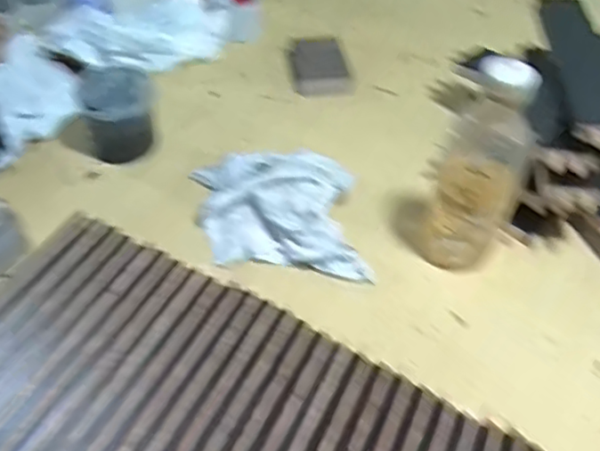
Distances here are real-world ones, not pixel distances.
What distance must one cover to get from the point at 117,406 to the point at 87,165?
0.324 meters

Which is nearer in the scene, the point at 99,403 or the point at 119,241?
the point at 99,403

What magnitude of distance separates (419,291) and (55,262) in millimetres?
338

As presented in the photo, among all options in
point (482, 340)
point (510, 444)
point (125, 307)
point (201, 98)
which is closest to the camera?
point (510, 444)

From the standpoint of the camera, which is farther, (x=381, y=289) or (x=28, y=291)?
(x=381, y=289)

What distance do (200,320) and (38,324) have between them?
5.05 inches

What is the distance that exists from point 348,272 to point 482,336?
0.450 ft

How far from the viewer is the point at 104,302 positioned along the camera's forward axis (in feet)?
1.729

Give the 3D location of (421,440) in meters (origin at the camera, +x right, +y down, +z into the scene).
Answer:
(0.088, 0.156, 0.459)

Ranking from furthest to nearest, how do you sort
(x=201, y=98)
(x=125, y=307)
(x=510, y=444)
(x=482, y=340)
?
(x=201, y=98) > (x=482, y=340) > (x=125, y=307) > (x=510, y=444)

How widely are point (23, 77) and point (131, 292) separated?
0.453 m

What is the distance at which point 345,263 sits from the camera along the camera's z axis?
61.6 centimetres

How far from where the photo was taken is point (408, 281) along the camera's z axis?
0.628 metres

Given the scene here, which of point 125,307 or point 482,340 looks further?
point 482,340

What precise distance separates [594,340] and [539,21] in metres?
0.395

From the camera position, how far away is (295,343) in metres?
0.510

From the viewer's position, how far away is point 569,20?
0.754 metres

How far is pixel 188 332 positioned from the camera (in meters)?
0.512

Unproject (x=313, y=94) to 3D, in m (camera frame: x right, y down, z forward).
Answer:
(0.018, -0.172, 0.836)

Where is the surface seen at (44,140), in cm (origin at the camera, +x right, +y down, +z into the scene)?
(-30.5, -10.1, 75.5)

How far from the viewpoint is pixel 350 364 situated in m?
0.499

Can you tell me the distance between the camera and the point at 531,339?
58.5 centimetres

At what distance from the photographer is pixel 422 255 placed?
642 mm
